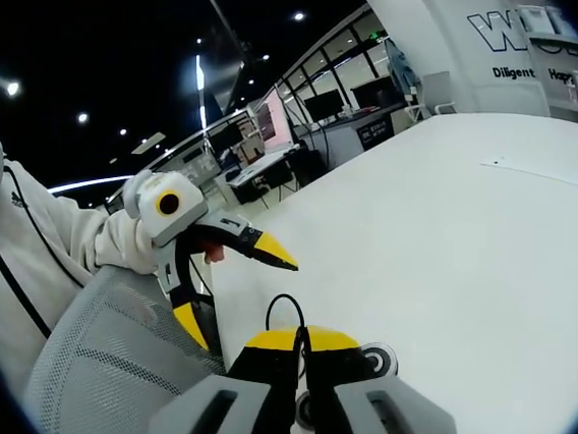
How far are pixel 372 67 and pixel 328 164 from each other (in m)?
2.035

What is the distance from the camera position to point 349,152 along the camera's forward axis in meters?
2.166

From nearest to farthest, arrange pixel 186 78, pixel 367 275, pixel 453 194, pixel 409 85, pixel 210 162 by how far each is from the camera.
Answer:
1. pixel 367 275
2. pixel 453 194
3. pixel 409 85
4. pixel 186 78
5. pixel 210 162

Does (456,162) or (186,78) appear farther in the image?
(186,78)

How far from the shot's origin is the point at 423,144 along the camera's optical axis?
1.780 feet

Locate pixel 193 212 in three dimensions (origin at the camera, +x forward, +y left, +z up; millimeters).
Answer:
(226, 107, 6)

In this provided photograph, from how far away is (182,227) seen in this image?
8.77 inches

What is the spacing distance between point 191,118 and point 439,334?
5243 millimetres

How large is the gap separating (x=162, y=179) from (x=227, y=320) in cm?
22.0

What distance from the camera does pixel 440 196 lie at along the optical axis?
11.89 inches

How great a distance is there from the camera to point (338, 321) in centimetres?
20.8

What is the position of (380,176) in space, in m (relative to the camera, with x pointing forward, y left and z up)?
(0.484, -0.219, 0.099)

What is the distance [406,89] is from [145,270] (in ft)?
8.194

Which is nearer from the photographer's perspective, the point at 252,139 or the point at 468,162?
the point at 468,162

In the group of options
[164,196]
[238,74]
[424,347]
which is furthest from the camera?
[238,74]

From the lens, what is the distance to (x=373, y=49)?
246.5 centimetres

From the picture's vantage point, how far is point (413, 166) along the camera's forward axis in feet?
1.468

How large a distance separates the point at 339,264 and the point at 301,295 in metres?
0.069

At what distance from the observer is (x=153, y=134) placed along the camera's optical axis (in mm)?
3867

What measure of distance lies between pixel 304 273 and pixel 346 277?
0.229 ft

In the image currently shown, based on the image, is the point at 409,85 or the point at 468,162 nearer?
the point at 468,162

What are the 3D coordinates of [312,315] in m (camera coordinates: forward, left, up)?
(0.233, -0.028, -0.115)

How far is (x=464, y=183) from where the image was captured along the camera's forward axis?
0.953 ft
